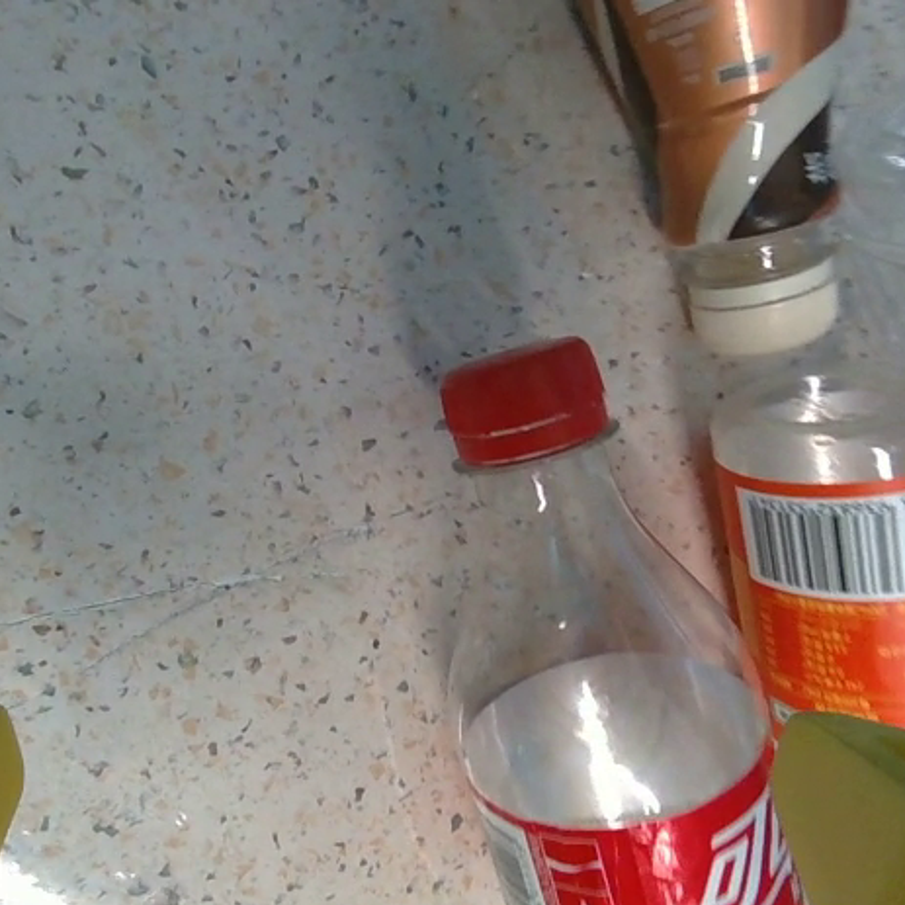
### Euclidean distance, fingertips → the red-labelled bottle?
58 millimeters

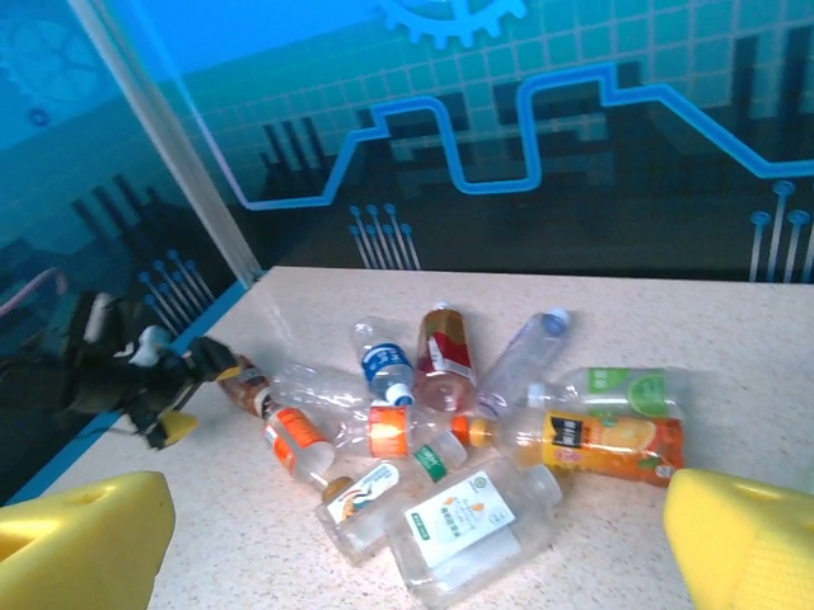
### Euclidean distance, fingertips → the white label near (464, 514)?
394 millimeters

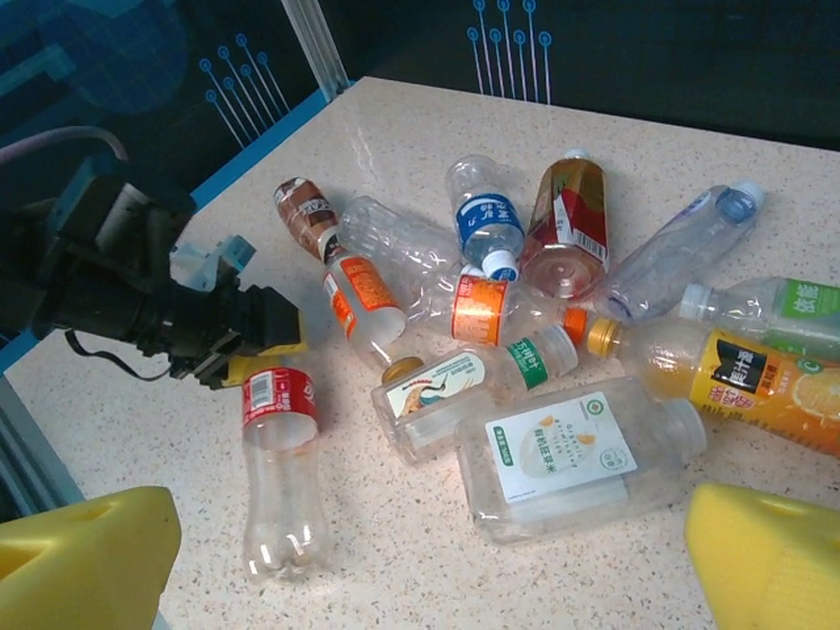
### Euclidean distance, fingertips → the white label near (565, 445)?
273 millimeters

